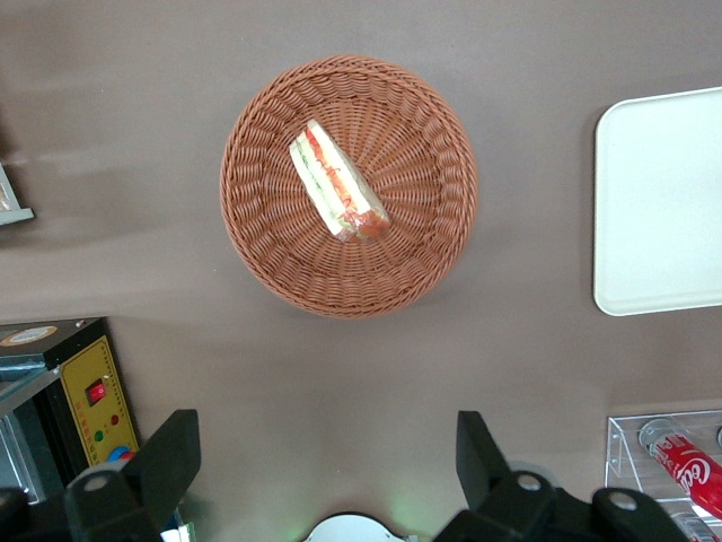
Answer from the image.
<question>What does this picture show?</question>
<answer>It is a top-down view of a grey work surface with a wrapped sandwich in a wicker basket, an empty white tray, a machine with a yellow panel and some red-labelled drink bottles.</answer>
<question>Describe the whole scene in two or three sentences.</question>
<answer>A wrapped sandwich sits in a round brown woven basket on a plain grey surface, with an empty white tray to the right. At the lower left is a black machine with a yellow control panel, and at the lower right a clear container holds red bottles. Two black gripper fingers reach in from the bottom edge.</answer>
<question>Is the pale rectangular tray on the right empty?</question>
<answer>Yes, it is empty.</answer>
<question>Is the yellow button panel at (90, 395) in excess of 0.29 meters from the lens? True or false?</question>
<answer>true</answer>
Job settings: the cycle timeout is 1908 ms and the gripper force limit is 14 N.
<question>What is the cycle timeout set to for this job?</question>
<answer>The cycle timeout is set to 1908 ms.</answer>
